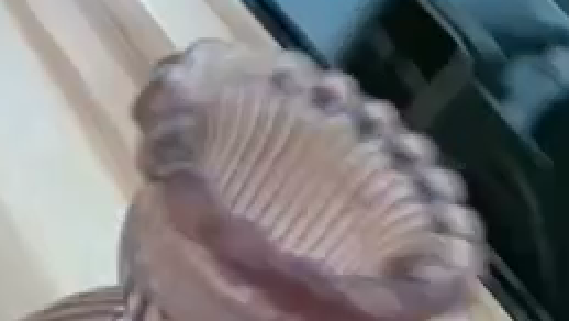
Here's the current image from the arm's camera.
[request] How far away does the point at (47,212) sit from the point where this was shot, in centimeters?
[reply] About 17.6 centimeters.
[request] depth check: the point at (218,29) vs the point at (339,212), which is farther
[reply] The point at (218,29).
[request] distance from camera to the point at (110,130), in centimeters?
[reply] About 21.1 centimeters.
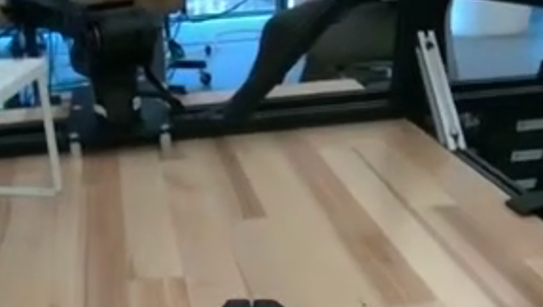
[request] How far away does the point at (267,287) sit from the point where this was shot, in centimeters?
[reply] About 46.3 centimeters.
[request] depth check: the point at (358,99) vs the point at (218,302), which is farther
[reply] The point at (358,99).
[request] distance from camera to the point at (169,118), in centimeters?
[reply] About 73.2 centimeters.
